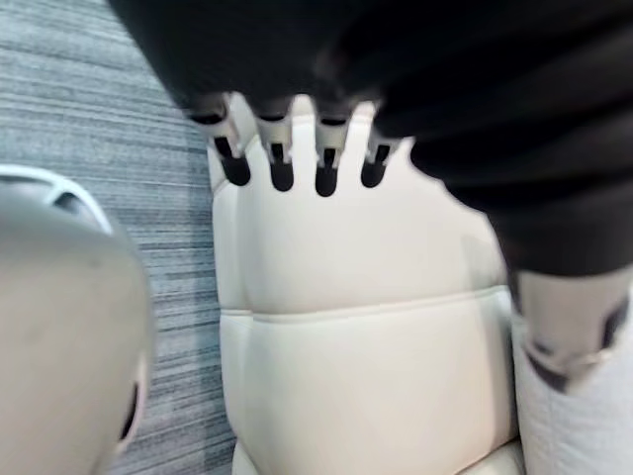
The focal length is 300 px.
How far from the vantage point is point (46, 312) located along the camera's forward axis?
0.12 m

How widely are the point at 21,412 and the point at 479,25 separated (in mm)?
179

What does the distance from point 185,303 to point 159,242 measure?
0.377ft

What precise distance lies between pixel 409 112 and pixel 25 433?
160 mm

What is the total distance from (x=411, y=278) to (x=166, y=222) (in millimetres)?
441

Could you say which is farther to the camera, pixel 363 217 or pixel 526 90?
pixel 363 217

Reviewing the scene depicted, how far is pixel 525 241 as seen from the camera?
0.340ft

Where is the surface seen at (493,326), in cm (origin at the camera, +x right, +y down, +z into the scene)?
(20.1, 9.3, 35.4)

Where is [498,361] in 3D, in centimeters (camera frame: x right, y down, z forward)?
(20.8, 13.5, 35.5)

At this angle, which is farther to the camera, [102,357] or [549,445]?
[549,445]

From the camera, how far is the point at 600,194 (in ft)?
0.27

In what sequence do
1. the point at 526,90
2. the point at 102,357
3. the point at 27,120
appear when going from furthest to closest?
the point at 27,120
the point at 102,357
the point at 526,90

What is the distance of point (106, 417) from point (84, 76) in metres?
0.57

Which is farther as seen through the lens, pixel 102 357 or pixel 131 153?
pixel 131 153

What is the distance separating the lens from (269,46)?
0.168ft

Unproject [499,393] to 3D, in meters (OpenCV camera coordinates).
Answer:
(0.208, 0.171, 0.351)

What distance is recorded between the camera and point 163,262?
20.53 inches

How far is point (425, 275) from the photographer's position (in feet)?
0.99

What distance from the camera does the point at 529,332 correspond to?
0.462 ft

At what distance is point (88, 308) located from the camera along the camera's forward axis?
14.1 centimetres

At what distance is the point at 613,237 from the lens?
9.1 cm

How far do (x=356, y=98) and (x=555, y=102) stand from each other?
0.05 meters

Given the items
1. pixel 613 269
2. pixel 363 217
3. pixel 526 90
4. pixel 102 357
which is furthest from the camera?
pixel 363 217
